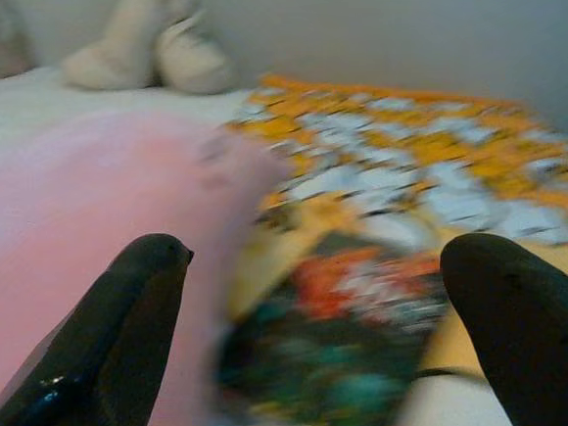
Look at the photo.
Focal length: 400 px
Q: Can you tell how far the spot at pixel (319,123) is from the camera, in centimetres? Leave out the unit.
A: 87.4
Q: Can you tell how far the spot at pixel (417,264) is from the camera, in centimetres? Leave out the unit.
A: 34.3
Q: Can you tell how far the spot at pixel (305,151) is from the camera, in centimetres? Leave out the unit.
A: 72.1
